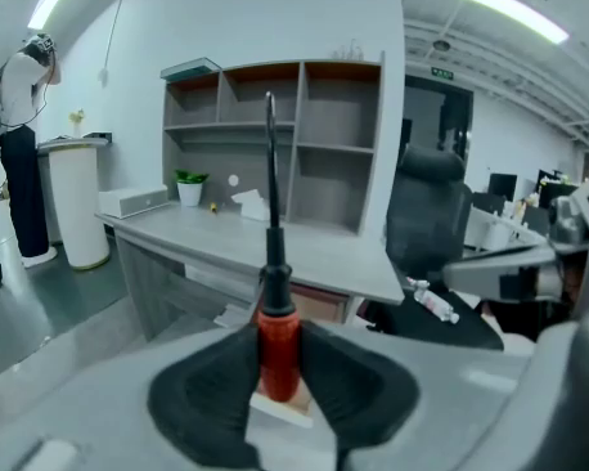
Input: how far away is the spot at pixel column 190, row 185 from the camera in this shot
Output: 0.706m
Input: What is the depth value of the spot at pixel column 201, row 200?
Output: 0.852m
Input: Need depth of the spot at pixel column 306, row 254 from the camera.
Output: 0.465m
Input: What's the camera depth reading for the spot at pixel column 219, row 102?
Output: 0.587m
